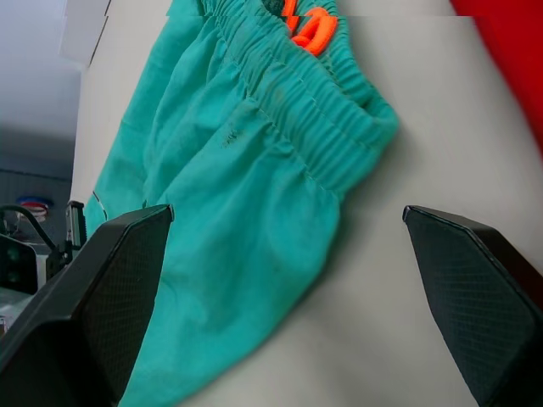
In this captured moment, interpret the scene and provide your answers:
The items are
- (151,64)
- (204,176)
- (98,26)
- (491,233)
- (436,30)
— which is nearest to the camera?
(491,233)

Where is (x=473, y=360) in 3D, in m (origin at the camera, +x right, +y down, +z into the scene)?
(0.043, 0.034, 0.070)

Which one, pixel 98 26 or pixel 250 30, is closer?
pixel 250 30

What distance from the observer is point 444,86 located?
0.10m

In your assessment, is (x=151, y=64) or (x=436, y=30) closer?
(x=436, y=30)

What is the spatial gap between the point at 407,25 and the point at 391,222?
0.206 feet

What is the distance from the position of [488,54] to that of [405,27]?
0.088 feet

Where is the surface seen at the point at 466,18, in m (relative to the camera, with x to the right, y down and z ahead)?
(0.056, -0.053, 0.096)

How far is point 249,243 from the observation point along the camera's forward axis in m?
0.13

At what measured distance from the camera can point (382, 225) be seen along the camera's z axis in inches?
4.06

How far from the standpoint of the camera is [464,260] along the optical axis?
0.07m

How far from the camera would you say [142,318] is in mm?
77

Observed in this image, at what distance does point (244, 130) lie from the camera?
0.13 metres

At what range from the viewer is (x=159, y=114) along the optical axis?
0.22m

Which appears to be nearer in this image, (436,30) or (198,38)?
(436,30)

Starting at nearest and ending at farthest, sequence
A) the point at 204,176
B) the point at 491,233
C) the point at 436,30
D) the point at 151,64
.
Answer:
the point at 491,233, the point at 436,30, the point at 204,176, the point at 151,64

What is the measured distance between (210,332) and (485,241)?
121 mm

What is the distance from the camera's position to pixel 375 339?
0.326 feet

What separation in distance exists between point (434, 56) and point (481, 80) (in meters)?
0.02

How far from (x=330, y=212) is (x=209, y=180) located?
62 millimetres

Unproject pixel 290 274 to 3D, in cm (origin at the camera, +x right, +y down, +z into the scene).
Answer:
(0.6, 2.5, 11.5)

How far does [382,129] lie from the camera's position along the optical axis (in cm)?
9.7

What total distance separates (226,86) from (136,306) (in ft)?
0.36
